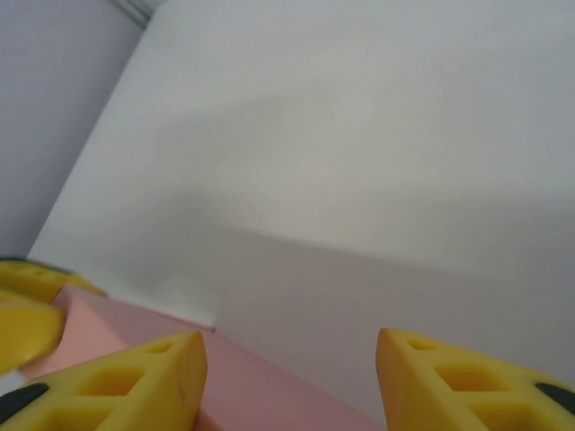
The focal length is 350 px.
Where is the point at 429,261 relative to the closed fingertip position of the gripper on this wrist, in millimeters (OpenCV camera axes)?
(64, -14, 69)

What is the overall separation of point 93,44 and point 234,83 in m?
0.449

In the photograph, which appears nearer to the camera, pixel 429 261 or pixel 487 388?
pixel 487 388

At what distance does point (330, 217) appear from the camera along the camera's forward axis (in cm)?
21.0

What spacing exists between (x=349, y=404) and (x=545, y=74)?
0.593 feet

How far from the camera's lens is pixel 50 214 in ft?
1.817

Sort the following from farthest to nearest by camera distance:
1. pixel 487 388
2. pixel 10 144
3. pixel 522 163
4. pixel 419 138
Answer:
pixel 10 144 → pixel 419 138 → pixel 522 163 → pixel 487 388

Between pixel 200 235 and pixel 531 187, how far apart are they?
222 mm

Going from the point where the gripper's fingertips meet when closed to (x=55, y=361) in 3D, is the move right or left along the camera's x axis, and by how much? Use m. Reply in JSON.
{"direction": "left", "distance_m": 0.106}

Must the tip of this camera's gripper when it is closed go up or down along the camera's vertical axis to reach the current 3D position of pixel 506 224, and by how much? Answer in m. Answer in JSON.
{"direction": "up", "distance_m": 0.031}

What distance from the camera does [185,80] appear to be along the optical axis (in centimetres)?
43.9

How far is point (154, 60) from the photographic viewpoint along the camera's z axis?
21.82 inches

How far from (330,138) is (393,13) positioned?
0.105 metres

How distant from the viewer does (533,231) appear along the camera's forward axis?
14.2cm

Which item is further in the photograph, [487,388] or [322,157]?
[322,157]

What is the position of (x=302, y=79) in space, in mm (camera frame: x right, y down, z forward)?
(11, -111, 285)

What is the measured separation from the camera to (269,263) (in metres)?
0.224

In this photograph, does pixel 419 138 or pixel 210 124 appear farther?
pixel 210 124

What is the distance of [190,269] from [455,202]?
0.635 ft

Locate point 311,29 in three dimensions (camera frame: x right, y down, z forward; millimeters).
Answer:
(19, -164, 308)

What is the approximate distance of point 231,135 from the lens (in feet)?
1.039

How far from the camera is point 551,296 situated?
13.0cm

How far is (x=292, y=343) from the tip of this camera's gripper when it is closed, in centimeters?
10.2

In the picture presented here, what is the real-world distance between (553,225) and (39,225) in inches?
27.58

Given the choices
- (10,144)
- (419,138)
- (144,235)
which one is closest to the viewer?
(419,138)

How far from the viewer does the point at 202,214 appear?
29.3 centimetres

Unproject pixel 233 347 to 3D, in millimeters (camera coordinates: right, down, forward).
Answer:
(-33, 76, 202)
